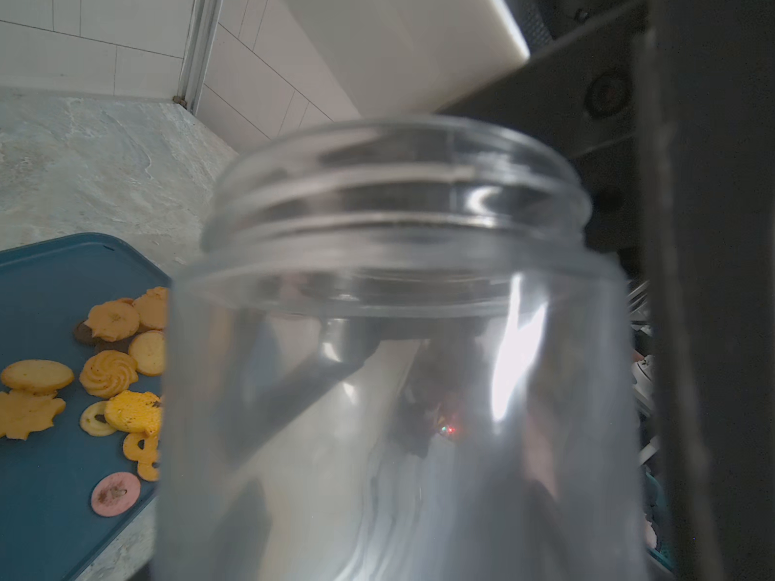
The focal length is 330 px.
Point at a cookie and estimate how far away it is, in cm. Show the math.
Position in the image: (105, 372)
Opposite edges: (98, 353), (118, 393)
Size in the image = sqrt((118 - 98)^2 + (393 - 353)^2) = 45 px
Physical size: about 3.9 cm
Distance = focal length * physical size / size in the image = 330 * 3.9 / 45 = 28.6 cm
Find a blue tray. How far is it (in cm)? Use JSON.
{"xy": [20, 491], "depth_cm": 23.4}
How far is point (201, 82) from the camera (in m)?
0.724
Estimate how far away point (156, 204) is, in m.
0.486
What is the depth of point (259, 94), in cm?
70.7
